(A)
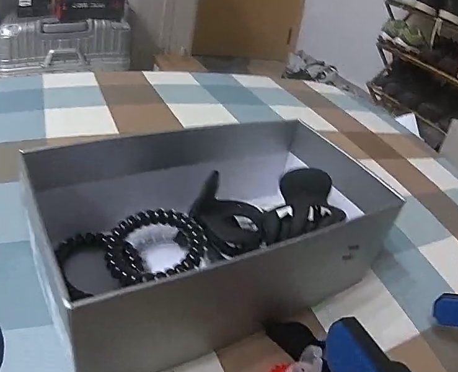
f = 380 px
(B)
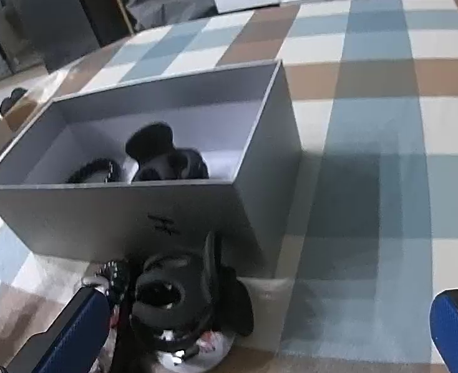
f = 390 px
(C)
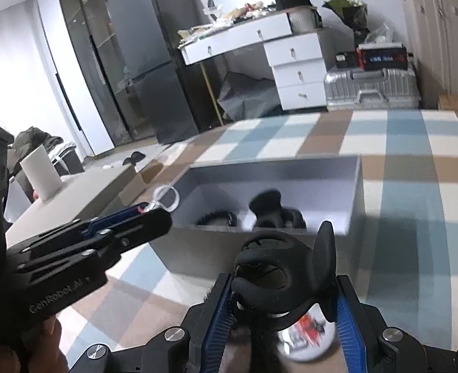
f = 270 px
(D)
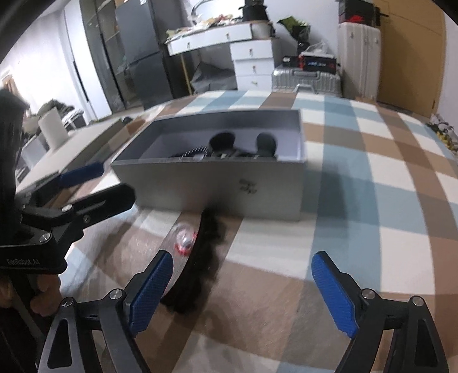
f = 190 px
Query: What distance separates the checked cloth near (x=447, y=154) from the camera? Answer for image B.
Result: I'd say 19.7 cm.
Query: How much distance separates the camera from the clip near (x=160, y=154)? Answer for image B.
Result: 22.5 cm.
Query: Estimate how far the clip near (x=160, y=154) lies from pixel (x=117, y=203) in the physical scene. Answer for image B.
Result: Around 6.5 cm.
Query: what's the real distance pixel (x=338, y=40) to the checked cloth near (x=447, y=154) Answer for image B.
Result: Roughly 18.8 cm.
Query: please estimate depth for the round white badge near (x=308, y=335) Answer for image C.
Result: 15.0 cm or so.
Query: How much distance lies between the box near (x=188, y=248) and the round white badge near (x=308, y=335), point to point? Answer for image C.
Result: They're about 11.6 cm apart.
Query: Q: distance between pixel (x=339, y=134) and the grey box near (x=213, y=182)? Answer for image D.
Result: Looks like 22.0 cm.
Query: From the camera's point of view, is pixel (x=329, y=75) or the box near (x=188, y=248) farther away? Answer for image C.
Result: I think pixel (x=329, y=75).
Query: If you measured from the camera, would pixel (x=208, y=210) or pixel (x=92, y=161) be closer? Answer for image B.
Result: The closer one is pixel (x=208, y=210).
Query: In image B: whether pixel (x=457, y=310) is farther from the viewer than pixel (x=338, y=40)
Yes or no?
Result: no
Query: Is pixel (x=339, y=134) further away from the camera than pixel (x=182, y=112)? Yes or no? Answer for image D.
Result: no
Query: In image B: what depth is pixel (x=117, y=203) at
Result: That's 16.7 cm.
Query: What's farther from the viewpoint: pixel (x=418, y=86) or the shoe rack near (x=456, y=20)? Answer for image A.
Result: Pixel (x=418, y=86) is further.
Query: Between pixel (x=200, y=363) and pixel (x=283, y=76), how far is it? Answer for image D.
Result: About 137.5 cm apart.
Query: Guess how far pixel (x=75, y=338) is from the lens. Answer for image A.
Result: Approximately 10.9 cm.
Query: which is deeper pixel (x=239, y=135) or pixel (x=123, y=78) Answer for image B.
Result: It's pixel (x=123, y=78).
